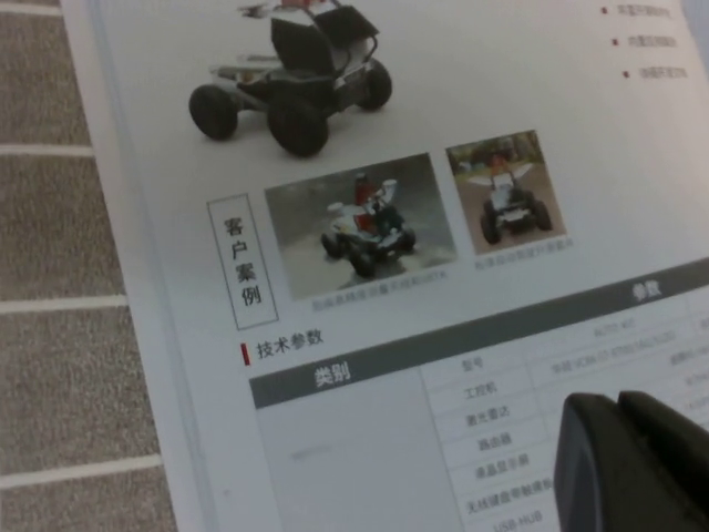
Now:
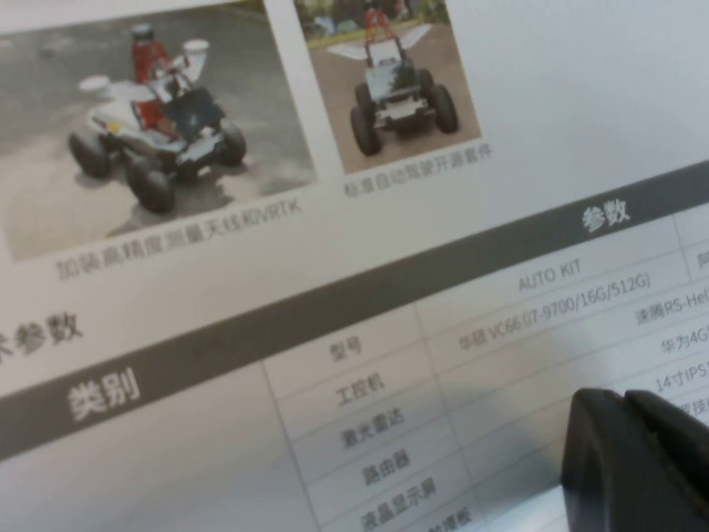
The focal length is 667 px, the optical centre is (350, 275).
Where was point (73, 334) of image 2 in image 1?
[319, 340]
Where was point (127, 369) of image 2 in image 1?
[344, 362]
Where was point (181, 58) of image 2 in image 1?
[380, 190]
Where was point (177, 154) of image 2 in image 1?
[377, 244]
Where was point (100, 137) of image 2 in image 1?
[337, 235]
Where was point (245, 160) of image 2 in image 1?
[415, 246]
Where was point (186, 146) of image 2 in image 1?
[382, 239]
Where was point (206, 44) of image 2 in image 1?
[395, 181]
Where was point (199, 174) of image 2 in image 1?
[388, 255]
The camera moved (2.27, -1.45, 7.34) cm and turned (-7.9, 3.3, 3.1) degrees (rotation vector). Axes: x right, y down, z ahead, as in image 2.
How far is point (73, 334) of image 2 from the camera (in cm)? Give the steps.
Match in image 1: (319, 340)
Lens distortion: small
With the camera's turn undone = (319, 340) rotated by (7.9, -3.3, -3.1) degrees = (282, 251)
Disparity in x = 282 − 73 = 209 px
Pixels from centre = 282 − 350 = -68 px
Depth = (focal length × move right − pixels from centre × move ahead) ÷ disparity = (667 × 2.27 − (-68) × 7.34) ÷ 209 = (1514.09 − (-499.12)) ÷ 209 = 2013.21 ÷ 209 = 9.6 cm
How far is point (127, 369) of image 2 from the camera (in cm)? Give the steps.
Match in image 1: (344, 362)
Lens distortion: small
With the camera's turn undone = (344, 362) rotated by (7.9, -3.3, -3.1) degrees = (308, 271)
Disparity in x = 308 − 127 = 181 px
Pixels from centre = 308 − 350 = -42 px
Depth = (focal length × move right − pixels from centre × move ahead) ÷ disparity = (667 × 2.27 − (-42) × 7.34) ÷ 181 = (1514.09 − (-308.28)) ÷ 181 = 1822.37 ÷ 181 = 10.1 cm
